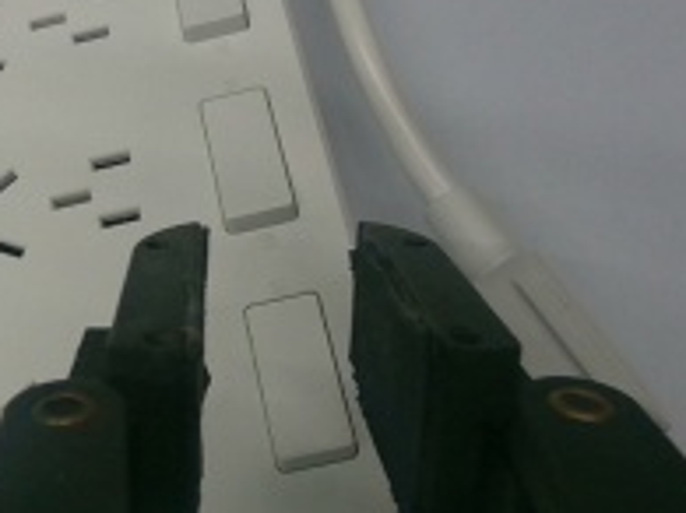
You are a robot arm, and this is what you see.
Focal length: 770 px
The additional distance from the camera to the spot at pixel (659, 26), beyond the rocker switch near (300, 381), is 5.7 centimeters.
Along the camera's viewing axis, the spot at pixel (286, 89) is 15.3 centimeters out.
The z-distance from the camera to the spot at pixel (61, 346) is 13.4 centimeters.
